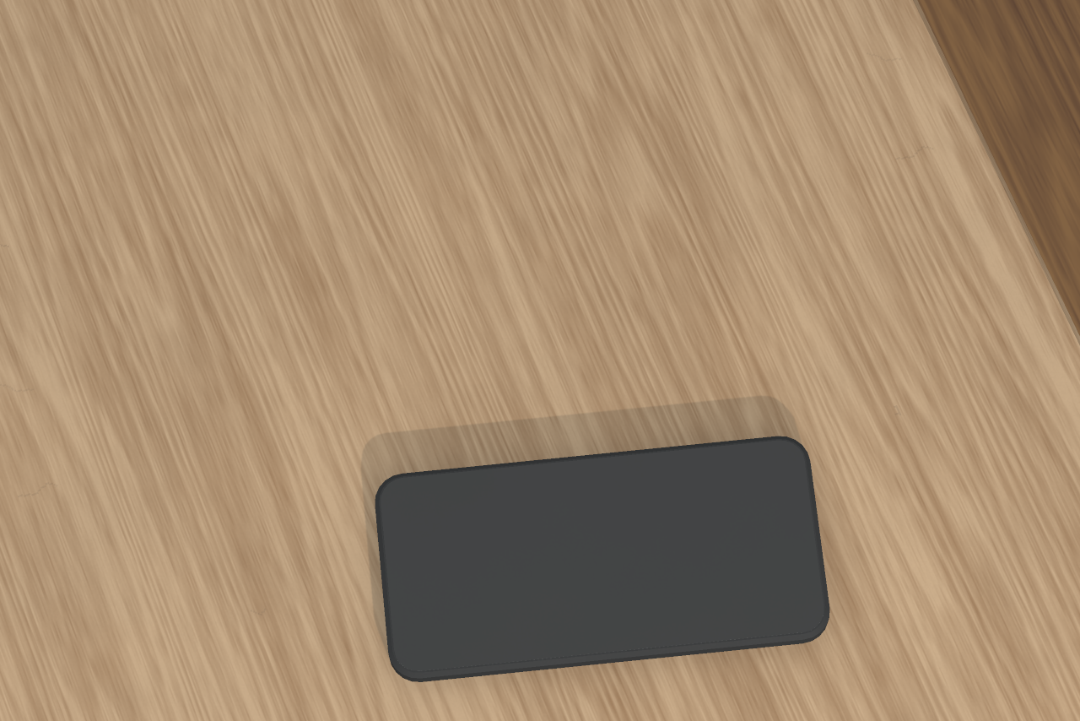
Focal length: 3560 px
Hey, how wide's the phone, in m? 0.069
Need depth of the phone from the camera. Give it in m. 1.155
Next: overall length of the phone. Give it in m. 0.143
